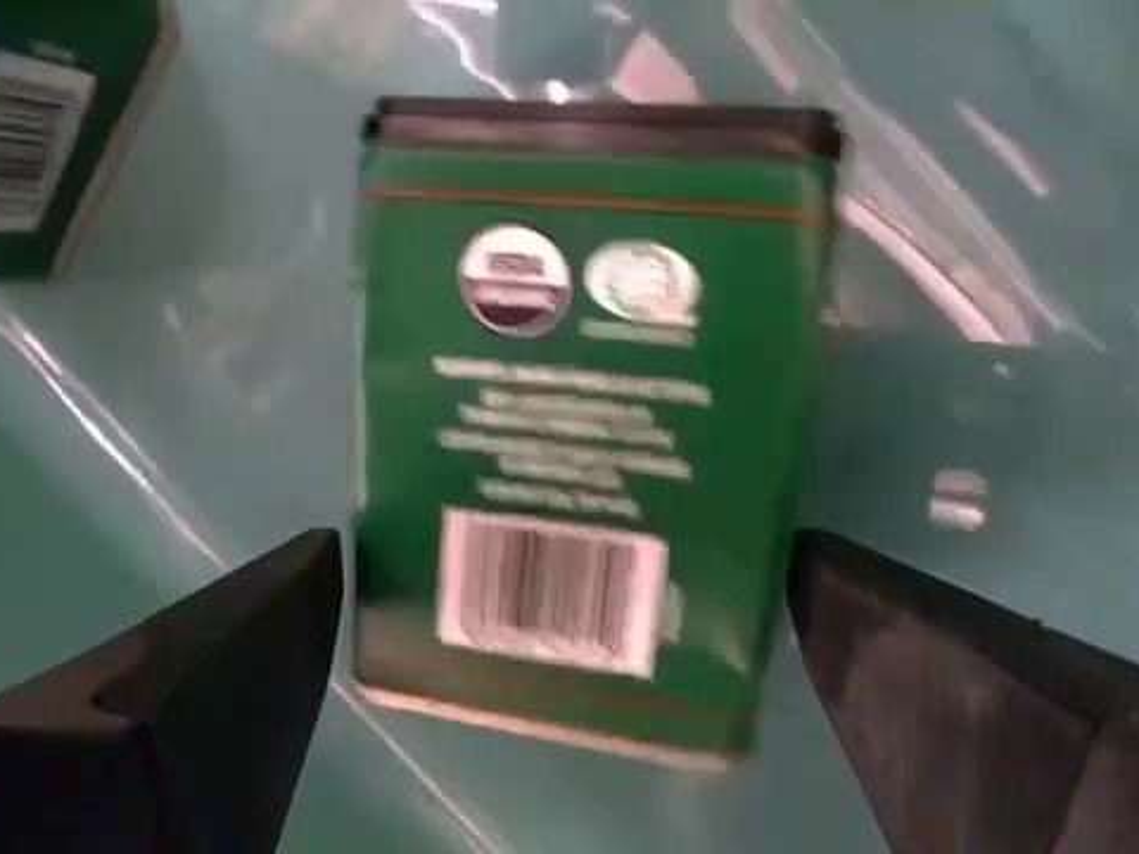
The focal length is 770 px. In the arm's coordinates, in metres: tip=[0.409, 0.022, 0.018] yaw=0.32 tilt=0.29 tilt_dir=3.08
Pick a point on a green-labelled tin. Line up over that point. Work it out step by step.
Green-labelled tin: at (587, 428)
Spot straight below the gripper: (574, 567)
Gap right in the picture ≈ 0.004 m
Gap up in the picture ≈ 0.024 m
Picture right, in the arm's axes = (cos(yaw), sin(yaw)) = (cos(0.32), sin(0.32)) = (0.949, 0.315)
Picture up, in the arm's axes = (-sin(yaw), cos(yaw)) = (-0.315, 0.949)
Move = gap right · picture right + gap up · picture up = 0.004 · (0.949, 0.315) + 0.024 · (-0.315, 0.949) = (-0.004, 0.024) m
Goal = tip + move = (0.409, 0.022) + (-0.004, 0.024) = (0.405, 0.046) m
Distance to move = √((-0.004)² + 0.024²) = 0.024 m
Lined up before the move (within 0.02 m)? 0.024 ≥ 0.02, so no
